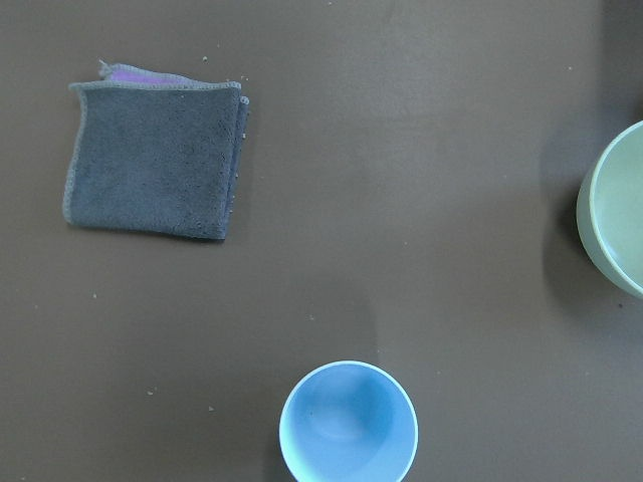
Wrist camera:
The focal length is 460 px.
From the camera, how far is the point at (165, 307)?
Around 35.0cm
distance from camera to the point at (164, 364)?
Around 34.4cm
Tell me the distance from the viewpoint to the point at (233, 218).
Around 36.1cm
For this image, determine the depth of the point at (485, 339).
Around 34.7cm
I'm checking: the point at (140, 450) further than 20cm from the camera? Reply YES or NO.
YES
Estimate how far from the lens the point at (392, 277) is.
Around 35.4cm
What's the distance from my viewpoint to the point at (141, 460)?
Around 33.4cm
Can you measure the point at (392, 277) to the point at (165, 307)?
Around 17.3cm
